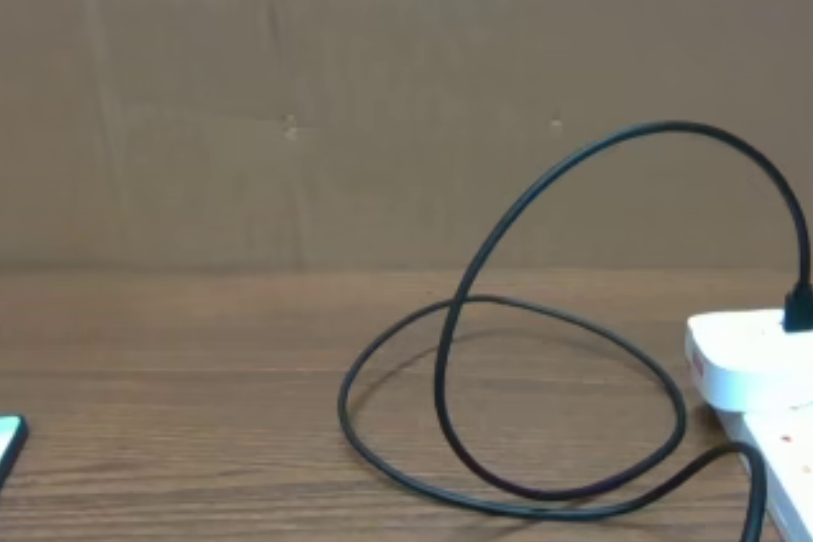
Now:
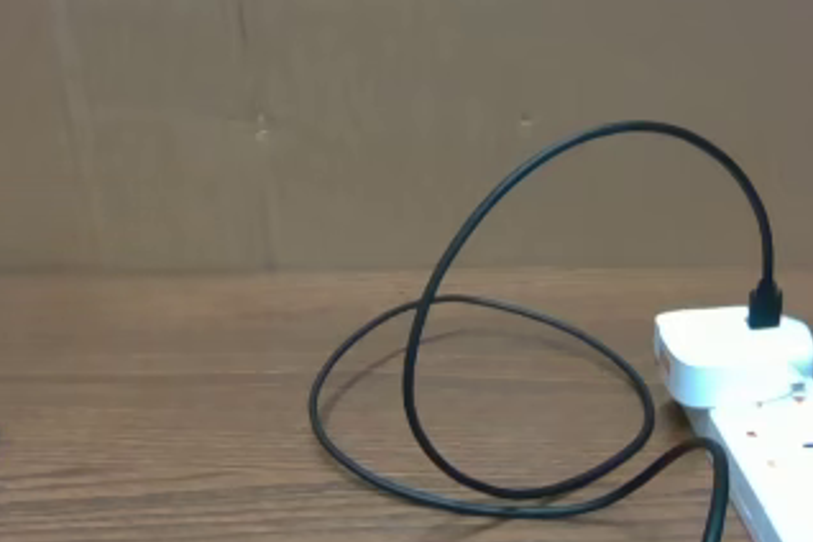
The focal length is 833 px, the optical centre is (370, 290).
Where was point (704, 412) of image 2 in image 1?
[737, 416]
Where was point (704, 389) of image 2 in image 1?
[737, 393]
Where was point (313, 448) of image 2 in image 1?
[342, 447]
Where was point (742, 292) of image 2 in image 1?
[778, 295]
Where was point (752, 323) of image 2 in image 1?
[788, 326]
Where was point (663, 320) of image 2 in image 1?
[696, 323]
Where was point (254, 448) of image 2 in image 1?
[283, 446]
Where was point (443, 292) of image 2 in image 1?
[475, 292]
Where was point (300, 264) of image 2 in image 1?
[328, 263]
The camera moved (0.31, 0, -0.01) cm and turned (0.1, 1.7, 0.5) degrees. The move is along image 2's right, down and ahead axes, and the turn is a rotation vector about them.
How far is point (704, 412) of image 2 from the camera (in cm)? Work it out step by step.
In image 1: (737, 416)
Lens distortion: small
Without the rotation = (737, 416) rotated by (-0.1, -1.7, -0.5) degrees = (709, 413)
Disparity in x = 709 - 704 = 5 px, too small to triangulate
Depth ≈ 40.3 cm
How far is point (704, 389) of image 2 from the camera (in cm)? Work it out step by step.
In image 1: (737, 393)
Lens distortion: small
Without the rotation = (737, 393) rotated by (-0.1, -1.7, -0.5) degrees = (709, 390)
Disparity in x = 709 - 704 = 5 px, too small to triangulate
Depth ≈ 39.5 cm
